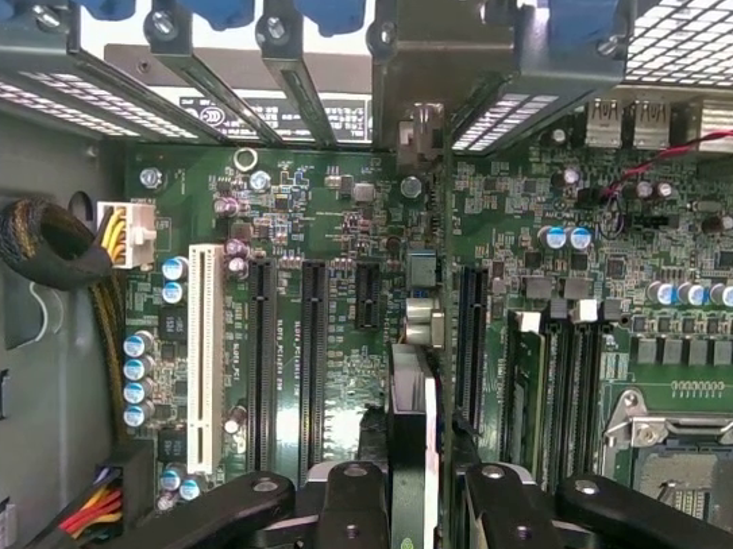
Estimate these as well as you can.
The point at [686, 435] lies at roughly 21.1 cm from the camera.
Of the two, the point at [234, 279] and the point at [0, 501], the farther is the point at [234, 279].
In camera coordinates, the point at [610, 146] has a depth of 18.9 cm.
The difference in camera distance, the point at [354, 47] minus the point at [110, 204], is -8.7 cm.
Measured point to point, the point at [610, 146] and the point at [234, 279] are 15.0 cm apart.
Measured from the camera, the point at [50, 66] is 10.5 cm away.
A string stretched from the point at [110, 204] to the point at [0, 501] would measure 9.6 cm.
